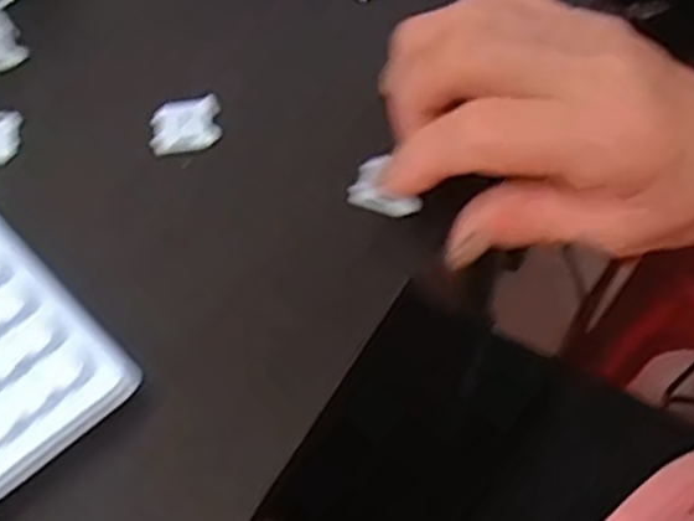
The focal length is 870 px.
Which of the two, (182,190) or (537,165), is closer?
(537,165)

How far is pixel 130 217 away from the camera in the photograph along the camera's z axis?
59.1 cm

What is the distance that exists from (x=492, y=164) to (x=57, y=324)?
14.4 centimetres

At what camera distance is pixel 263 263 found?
593 millimetres

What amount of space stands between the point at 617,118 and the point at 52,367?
0.613ft

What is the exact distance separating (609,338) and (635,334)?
21 millimetres

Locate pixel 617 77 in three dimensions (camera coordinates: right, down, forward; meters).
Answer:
(0.084, -0.057, 0.264)

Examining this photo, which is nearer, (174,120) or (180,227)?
(174,120)

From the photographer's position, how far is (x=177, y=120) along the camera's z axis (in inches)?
12.80

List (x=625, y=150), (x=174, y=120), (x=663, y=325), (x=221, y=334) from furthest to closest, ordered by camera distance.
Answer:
(x=663, y=325) → (x=221, y=334) → (x=174, y=120) → (x=625, y=150)

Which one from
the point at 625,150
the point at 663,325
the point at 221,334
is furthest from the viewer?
the point at 663,325

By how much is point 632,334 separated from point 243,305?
32.0 cm

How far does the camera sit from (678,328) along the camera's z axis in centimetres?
67.5

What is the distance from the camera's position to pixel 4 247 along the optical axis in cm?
28.6

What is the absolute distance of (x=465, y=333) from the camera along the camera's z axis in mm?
554

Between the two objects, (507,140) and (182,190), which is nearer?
(507,140)

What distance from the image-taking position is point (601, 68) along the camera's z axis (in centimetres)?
26.7

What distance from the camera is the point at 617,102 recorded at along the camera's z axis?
26.1 cm

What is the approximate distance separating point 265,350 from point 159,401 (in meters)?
0.30

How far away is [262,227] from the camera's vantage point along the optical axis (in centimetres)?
59.3

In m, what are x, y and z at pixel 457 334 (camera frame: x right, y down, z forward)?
(0.072, 0.048, 0.556)

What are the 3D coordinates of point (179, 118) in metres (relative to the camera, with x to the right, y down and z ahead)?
(-0.062, -0.053, 0.325)

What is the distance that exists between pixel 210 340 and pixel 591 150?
14.73 inches
